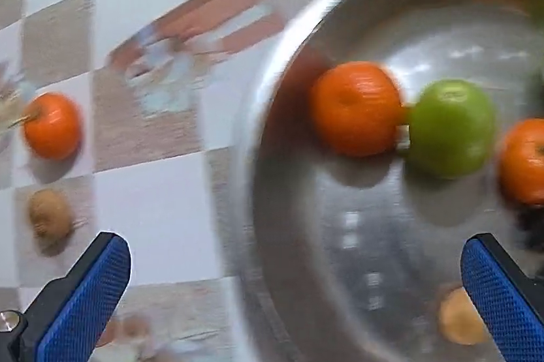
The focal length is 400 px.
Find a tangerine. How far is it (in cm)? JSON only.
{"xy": [354, 102], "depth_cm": 15.2}
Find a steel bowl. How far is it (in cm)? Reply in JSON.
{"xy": [351, 250], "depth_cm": 16.6}
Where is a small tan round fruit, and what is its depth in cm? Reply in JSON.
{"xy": [463, 326], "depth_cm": 13.3}
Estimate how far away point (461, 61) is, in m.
0.183
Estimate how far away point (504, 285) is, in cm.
8.1
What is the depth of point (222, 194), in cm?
18.1
